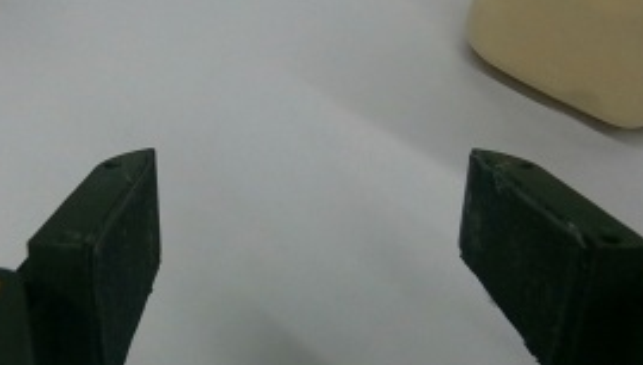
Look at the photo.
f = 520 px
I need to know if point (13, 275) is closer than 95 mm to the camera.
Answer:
yes
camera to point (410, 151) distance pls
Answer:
188 mm
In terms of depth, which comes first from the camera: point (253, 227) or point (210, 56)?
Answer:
point (253, 227)
